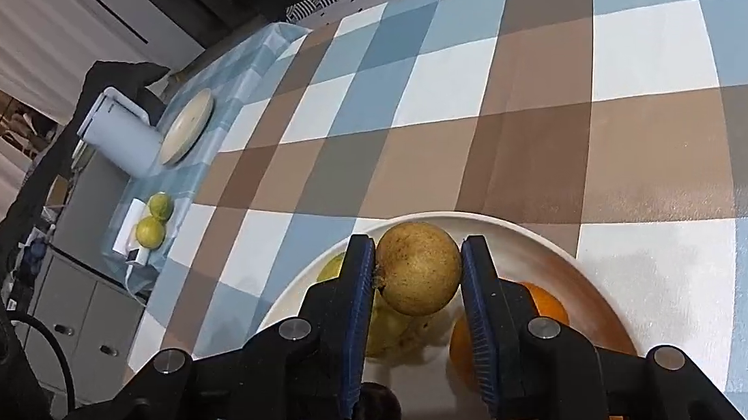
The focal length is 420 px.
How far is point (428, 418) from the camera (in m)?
0.15
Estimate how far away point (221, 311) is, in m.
0.27
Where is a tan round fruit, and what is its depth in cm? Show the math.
Position in the image: (417, 256)
Edges: (418, 222), (418, 316)
Size in pixels = 316 - 222 = 94 px
Physical size ≈ 2.8 cm
Depth = focal length × physical size / size in pixels = 420 × 2.8 / 94 = 12.5 cm
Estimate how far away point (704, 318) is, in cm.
11.3
